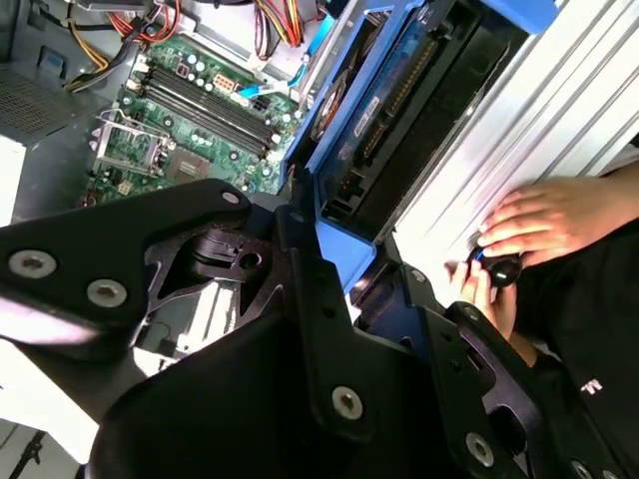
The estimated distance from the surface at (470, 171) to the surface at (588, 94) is 144 millimeters.
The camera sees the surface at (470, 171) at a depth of 470 millimeters.
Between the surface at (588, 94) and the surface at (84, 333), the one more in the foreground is the surface at (84, 333).
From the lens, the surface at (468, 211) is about 498 millimeters away.
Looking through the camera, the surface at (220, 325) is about 465 millimeters away.
